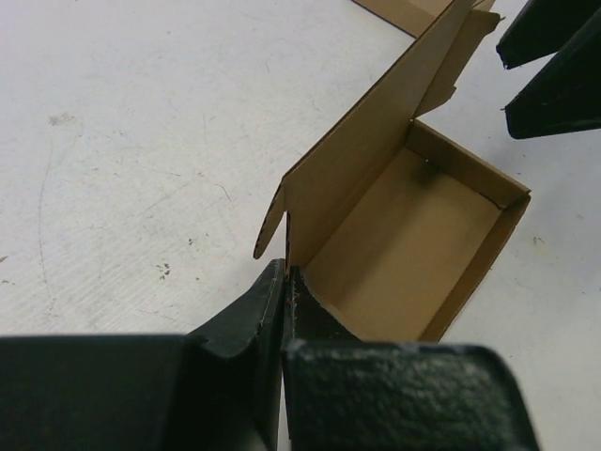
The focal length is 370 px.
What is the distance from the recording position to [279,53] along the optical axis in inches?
14.07

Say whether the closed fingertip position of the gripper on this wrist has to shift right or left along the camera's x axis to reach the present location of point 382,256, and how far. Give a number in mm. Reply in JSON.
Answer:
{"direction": "right", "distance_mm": 56}

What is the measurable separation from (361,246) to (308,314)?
0.141 meters

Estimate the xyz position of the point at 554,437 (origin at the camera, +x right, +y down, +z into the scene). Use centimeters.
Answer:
(14.3, 11.6, 20.4)

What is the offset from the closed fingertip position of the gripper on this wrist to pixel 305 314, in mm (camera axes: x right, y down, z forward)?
(7, 4, -58)

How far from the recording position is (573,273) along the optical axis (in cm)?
25.4

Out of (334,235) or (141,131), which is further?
(141,131)

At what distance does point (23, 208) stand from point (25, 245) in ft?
0.107

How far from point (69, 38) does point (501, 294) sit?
0.440 metres

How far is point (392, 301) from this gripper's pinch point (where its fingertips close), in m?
0.092

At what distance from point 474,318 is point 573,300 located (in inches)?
2.83

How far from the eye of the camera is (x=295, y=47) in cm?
36.2

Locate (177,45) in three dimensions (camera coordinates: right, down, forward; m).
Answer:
(-0.119, -0.180, 0.358)

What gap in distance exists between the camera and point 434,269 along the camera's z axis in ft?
0.738

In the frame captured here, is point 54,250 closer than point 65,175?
Yes

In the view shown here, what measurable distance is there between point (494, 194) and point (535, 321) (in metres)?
0.086

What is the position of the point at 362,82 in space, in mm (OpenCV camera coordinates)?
(60, -137, 341)

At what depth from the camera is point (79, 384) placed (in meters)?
0.031

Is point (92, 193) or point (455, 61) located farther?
point (92, 193)

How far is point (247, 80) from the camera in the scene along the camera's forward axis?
33.7 centimetres

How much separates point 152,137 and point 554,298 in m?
0.319

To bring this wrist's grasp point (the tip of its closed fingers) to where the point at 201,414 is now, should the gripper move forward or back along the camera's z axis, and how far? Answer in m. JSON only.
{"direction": "back", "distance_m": 0.109}

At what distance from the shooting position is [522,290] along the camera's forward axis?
246 mm

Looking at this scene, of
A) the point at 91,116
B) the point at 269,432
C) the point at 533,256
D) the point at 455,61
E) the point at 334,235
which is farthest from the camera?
the point at 91,116

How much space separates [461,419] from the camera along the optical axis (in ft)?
0.097

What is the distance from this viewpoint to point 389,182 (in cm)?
24.8

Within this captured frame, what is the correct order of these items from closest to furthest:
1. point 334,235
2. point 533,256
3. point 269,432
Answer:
1. point 269,432
2. point 334,235
3. point 533,256
